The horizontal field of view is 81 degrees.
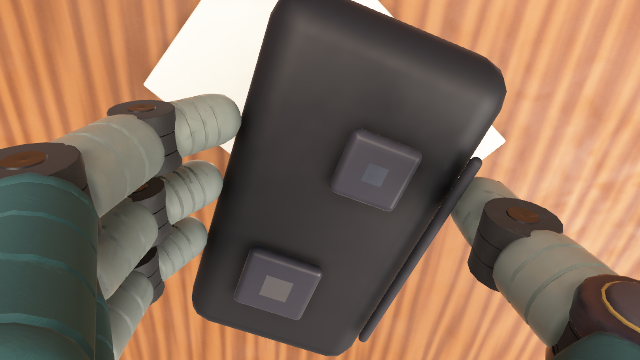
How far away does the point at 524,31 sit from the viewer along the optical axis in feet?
0.941

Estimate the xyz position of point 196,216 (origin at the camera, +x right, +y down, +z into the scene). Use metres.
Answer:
(-0.126, 0.037, 0.385)

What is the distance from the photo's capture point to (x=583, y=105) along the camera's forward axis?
12.24 inches

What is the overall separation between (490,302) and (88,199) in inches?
16.71

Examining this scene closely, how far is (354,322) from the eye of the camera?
24.2 centimetres

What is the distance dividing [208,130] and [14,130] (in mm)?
297

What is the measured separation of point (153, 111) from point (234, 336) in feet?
1.277

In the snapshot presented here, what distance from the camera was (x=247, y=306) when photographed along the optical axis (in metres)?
0.239

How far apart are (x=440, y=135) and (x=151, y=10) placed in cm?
24.8

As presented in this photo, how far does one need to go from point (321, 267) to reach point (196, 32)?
0.208 meters

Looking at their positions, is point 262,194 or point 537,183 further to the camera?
point 537,183

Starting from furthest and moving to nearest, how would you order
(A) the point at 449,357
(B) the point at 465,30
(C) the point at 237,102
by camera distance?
(A) the point at 449,357 > (C) the point at 237,102 > (B) the point at 465,30

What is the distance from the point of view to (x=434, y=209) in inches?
8.02

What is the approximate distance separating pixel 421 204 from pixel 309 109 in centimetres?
7.7

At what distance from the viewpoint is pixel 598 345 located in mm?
102

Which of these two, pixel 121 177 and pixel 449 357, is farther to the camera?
pixel 449 357

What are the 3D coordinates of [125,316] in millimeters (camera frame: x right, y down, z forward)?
(-83, 58, 161)

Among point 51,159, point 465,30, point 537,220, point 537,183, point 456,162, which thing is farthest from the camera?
point 537,183

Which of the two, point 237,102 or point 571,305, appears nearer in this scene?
point 571,305

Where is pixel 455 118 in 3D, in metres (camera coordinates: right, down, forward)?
(0.063, -0.028, 0.174)

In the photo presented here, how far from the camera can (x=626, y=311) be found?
0.356 feet

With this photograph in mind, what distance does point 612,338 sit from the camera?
0.103 metres

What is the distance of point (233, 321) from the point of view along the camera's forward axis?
247 millimetres
